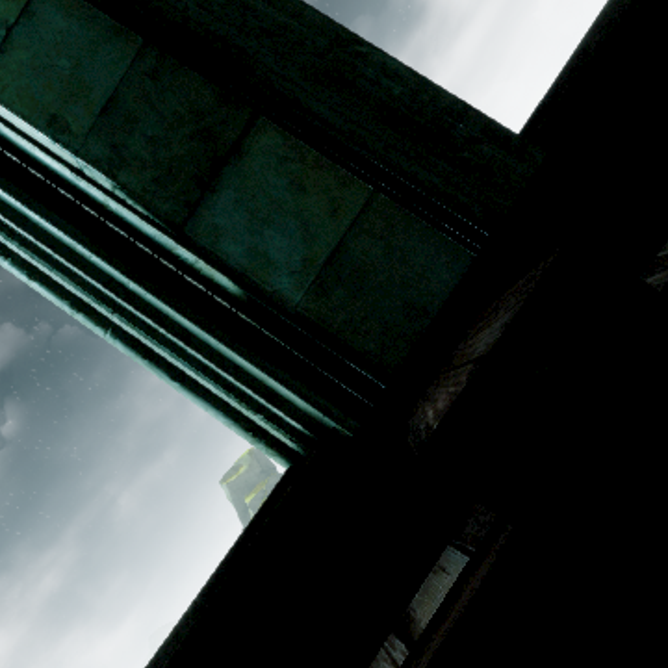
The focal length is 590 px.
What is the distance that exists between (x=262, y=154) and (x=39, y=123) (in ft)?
2.25

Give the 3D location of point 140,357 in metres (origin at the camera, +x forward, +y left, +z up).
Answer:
(2.18, 0.73, -0.09)

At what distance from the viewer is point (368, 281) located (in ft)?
5.53

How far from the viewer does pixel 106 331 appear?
7.22ft

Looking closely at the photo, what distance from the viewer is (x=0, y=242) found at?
7.45 ft

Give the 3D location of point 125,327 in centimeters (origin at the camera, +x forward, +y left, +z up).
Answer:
(218, 78, 1)

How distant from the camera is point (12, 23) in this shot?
186 cm

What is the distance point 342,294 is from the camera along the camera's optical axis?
169 cm

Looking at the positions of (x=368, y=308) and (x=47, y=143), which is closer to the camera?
(x=368, y=308)

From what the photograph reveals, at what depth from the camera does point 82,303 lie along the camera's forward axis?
2.22m

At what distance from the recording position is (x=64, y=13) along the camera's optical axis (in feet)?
6.06

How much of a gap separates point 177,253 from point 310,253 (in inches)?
18.5

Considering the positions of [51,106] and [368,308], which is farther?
[51,106]

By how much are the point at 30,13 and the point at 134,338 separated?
3.39 ft

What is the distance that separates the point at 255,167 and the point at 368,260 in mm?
421

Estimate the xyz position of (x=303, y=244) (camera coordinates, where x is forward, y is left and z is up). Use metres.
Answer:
(1.71, 0.09, 0.24)

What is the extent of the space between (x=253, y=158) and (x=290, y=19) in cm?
59

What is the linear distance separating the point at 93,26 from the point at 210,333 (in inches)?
37.9

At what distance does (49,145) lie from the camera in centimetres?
186

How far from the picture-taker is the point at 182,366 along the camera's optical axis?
2137mm
